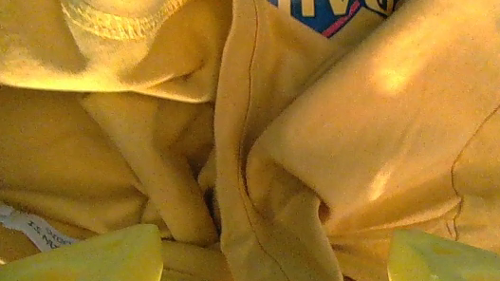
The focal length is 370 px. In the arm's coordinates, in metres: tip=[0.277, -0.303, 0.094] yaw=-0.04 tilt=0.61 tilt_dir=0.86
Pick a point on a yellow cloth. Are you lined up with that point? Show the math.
Yellow cloth: at (139, 87)
Going straight down, the gripper lands at: (229, 207)
Error right in the image ≈ -0.030 m
Error up in the image ≈ 0.042 m
Image right, in the arm's axes = (cos(yaw), sin(yaw)) = (cos(-0.04), sin(-0.04)) = (0.999, -0.040)
Image up, in the arm's axes = (-sin(yaw), cos(yaw)) = (0.040, 0.999)
Move = error right × image right + error up × image up = -0.030 × (0.999, -0.040) + 0.042 × (0.040, 0.999) = (-0.028, 0.043) m
Target = tip + move = (0.277, -0.303) + (-0.028, 0.043) = (0.249, -0.260) m
Length of the move = √((-0.028)² + 0.043²) = 0.051 m
Lined up (within 0.02 m)? 0.051 ≥ 0.02, so no
